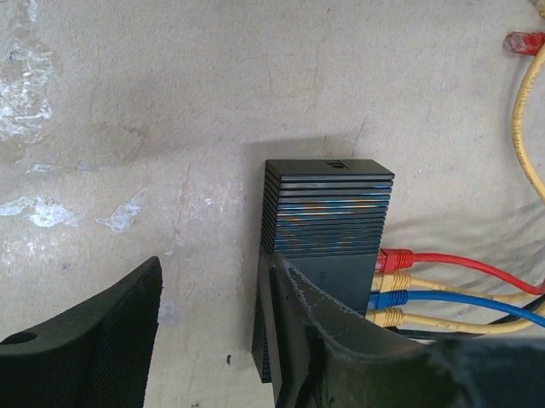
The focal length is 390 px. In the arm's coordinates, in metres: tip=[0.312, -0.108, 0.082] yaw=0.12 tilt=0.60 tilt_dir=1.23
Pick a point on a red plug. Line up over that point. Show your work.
Red plug: at (524, 43)
Where the gripper would land: (184, 202)
Error right in the image ≈ 0.221 m
Error up in the image ≈ 0.090 m
Image right, in the arm's axes = (cos(yaw), sin(yaw)) = (cos(0.12), sin(0.12)) = (0.993, 0.120)
Image up, in the arm's axes = (-sin(yaw), cos(yaw)) = (-0.120, 0.993)
Move = error right * image right + error up * image up = 0.221 * (0.993, 0.120) + 0.090 * (-0.120, 0.993) = (0.209, 0.116) m
New position = tip + move = (0.312, -0.108) + (0.209, 0.116) = (0.521, 0.008) m
Length of the move = sqrt(0.209^2 + 0.116^2) = 0.239 m
Lined up before the move (within 0.02 m)? 0.239 >= 0.02, so no
